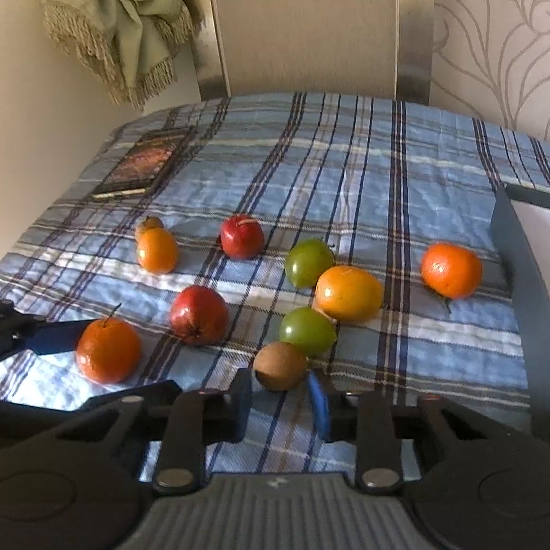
quick one: does the small orange fruit at x=452, y=270 move right or left to get to the small brown kiwi-like fruit at x=279, y=366?
A: left B: right
=> A
Pick up or down. In the frame, which way is the small brown kiwi-like fruit at x=279, y=366 from the small orange fruit at x=452, y=270?
A: up B: down
=> B
Looking at the gripper camera image, is the small brown kiwi-like fruit at x=279, y=366 narrower than 0.013 m?
A: Yes B: No
=> B
